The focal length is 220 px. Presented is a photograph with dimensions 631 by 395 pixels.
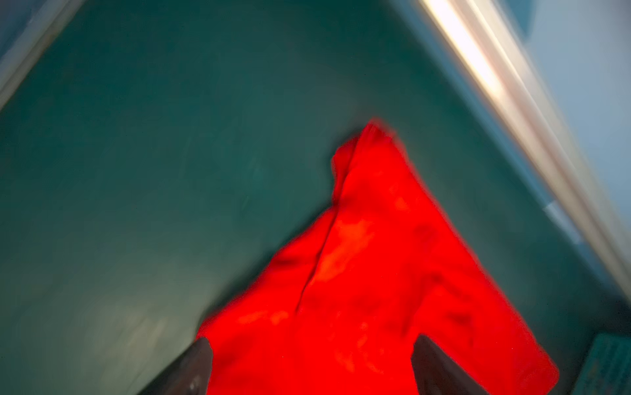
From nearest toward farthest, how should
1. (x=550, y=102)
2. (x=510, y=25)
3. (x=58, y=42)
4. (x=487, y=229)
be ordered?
(x=58, y=42)
(x=510, y=25)
(x=550, y=102)
(x=487, y=229)

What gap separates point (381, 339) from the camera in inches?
11.67

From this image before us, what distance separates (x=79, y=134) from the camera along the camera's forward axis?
0.181 meters

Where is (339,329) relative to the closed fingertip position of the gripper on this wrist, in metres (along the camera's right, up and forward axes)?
(0.034, -0.094, 0.180)

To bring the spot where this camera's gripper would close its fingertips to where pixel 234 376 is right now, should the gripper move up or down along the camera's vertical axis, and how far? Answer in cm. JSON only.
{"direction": "down", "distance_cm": 12.2}

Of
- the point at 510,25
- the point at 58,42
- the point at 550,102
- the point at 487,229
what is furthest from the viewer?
the point at 487,229

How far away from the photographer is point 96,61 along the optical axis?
0.181m

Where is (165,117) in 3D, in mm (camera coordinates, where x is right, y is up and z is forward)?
(-133, 73, 199)

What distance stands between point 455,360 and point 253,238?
0.360 meters

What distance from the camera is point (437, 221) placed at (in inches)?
12.10

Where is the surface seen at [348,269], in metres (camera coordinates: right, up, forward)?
(0.043, -0.075, 0.269)

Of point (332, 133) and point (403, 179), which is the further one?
point (403, 179)

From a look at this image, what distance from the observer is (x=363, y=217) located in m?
0.267

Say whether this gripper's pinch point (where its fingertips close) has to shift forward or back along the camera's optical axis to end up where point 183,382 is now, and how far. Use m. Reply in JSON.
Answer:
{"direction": "back", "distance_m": 0.024}

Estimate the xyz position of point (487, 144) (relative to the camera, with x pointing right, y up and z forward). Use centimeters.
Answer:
(25.9, 8.2, 32.7)

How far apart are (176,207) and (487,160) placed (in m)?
0.415

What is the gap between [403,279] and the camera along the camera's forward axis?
0.299 meters

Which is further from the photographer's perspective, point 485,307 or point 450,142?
point 485,307

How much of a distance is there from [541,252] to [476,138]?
26.0cm

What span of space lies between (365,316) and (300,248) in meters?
0.125

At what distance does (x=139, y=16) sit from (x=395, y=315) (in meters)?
0.405

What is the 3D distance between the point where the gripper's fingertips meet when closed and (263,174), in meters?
0.165

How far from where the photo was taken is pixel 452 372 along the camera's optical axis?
2.70 inches

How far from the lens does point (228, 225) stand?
0.736 feet

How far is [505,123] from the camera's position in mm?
312

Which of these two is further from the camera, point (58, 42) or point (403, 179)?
point (403, 179)

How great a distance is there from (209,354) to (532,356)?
588 mm
